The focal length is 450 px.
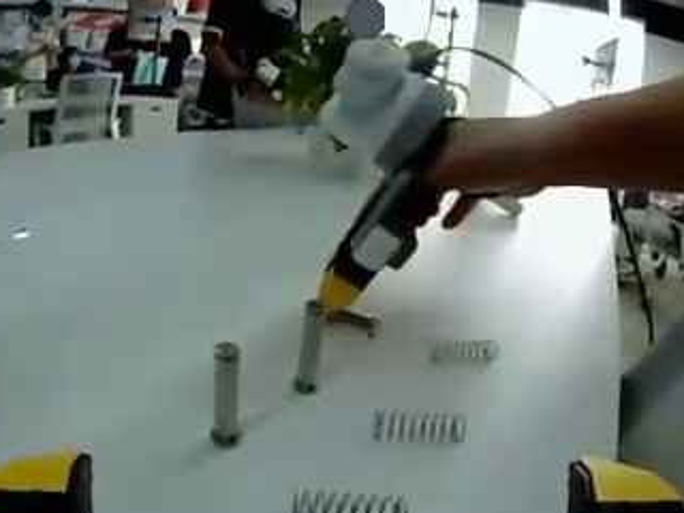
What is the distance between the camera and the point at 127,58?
3.489 meters

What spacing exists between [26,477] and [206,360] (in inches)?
8.31

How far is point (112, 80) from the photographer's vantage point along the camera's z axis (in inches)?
103.32

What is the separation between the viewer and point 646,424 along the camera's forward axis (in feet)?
0.808

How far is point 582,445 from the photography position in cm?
23.7

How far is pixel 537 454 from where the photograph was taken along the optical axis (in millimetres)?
230

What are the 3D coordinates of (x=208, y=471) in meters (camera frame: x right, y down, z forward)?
(-0.065, 0.105, 0.196)

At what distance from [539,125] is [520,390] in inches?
7.17

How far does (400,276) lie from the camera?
0.460 m

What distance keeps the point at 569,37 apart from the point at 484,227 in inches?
178.56

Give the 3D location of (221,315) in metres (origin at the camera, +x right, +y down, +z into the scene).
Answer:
(-0.093, 0.045, 0.340)

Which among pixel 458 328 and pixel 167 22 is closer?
pixel 458 328

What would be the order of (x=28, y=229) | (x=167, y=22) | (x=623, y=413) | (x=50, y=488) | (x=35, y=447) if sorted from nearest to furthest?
(x=50, y=488)
(x=35, y=447)
(x=623, y=413)
(x=28, y=229)
(x=167, y=22)

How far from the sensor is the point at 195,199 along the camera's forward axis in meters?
0.632

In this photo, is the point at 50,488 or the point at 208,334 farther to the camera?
the point at 208,334

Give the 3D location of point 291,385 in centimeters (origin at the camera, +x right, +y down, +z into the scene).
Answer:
(-3.1, 8.0, 27.1)

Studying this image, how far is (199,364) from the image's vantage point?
27.6 cm

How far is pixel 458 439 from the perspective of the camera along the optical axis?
0.241 meters

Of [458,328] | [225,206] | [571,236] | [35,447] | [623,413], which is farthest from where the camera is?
[571,236]

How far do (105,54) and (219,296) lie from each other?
4.100 metres

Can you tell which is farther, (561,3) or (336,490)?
(561,3)

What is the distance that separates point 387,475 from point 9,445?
200mm

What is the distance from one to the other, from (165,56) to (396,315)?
4127mm
